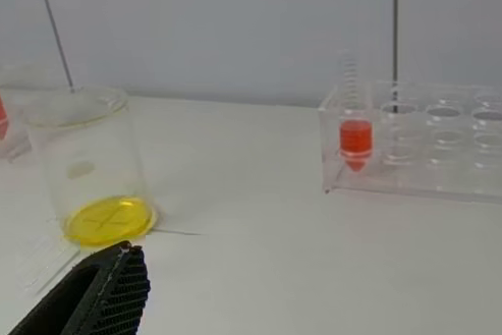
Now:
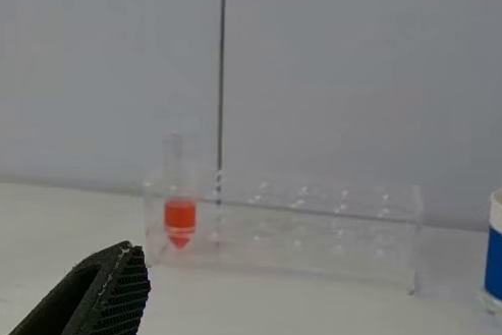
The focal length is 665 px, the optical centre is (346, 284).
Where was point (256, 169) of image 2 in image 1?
[433, 76]
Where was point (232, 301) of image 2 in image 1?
[410, 232]
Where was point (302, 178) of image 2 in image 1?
[484, 84]
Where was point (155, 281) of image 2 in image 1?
[333, 209]
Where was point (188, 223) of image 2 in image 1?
[364, 146]
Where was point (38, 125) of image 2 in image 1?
[216, 43]
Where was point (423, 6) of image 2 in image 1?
out of view
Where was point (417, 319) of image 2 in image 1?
out of view
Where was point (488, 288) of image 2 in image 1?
out of view
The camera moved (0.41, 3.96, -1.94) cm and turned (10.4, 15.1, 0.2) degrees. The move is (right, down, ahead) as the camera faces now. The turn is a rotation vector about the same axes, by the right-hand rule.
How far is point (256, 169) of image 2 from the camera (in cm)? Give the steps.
Match in image 1: (433, 76)
Lens distortion: small
With the camera's turn undone = (433, 76) rotated by (-10.4, -15.1, -0.2) degrees = (256, 203)
Shift in y = 203 - 169 = 34 px
Pixels from centre = 203 - 284 = -81 px
Depth = (focal length * move down - pixels from centre * move ahead) / shift = (665 * 3.96 - (-81) * (-1.94)) / 34 = (2633.4 - 157.14) / 34 = 2476.26 / 34 = 72.8 cm
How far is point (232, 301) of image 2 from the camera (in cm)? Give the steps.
Match in image 1: (410, 232)
Lens distortion: small
With the camera's turn undone = (410, 232) rotated by (-10.4, -15.1, -0.2) degrees = (233, 354)
Shift in y = 354 - 301 = 53 px
Pixels from centre = 354 - 284 = 70 px
Depth = (focal length * move down - pixels from centre * move ahead) / shift = (665 * 3.96 - 70 * (-1.94)) / 53 = (2633.4 - (-135.8)) / 53 = 2769.2 / 53 = 52.2 cm
